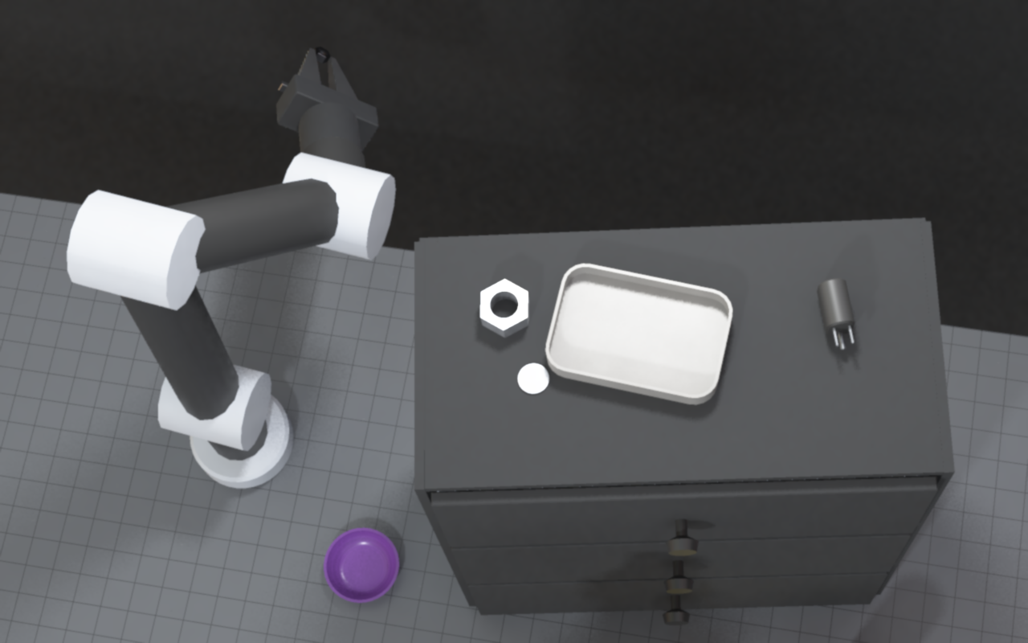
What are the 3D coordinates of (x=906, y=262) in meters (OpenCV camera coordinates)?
(0.325, -0.049, 1.567)

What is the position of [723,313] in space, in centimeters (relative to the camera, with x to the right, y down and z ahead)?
(17.3, -0.6, 156.0)

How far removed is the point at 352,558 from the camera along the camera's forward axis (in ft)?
6.667

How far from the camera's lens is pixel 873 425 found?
152.3 centimetres

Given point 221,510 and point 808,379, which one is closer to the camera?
point 808,379

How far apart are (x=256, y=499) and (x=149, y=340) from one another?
1.255ft

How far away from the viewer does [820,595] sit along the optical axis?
1.926m

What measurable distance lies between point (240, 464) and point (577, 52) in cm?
59.6

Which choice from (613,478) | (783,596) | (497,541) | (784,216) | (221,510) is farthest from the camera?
(784,216)

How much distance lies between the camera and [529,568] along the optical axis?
177.5 centimetres

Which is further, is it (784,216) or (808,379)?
(784,216)

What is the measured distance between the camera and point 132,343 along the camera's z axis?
213.4 centimetres

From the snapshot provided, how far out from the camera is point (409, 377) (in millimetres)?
2099

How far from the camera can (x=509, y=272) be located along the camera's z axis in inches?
62.50

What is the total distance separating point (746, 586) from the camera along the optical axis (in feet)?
6.142

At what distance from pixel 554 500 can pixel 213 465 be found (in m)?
0.626

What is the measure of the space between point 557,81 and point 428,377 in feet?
2.449
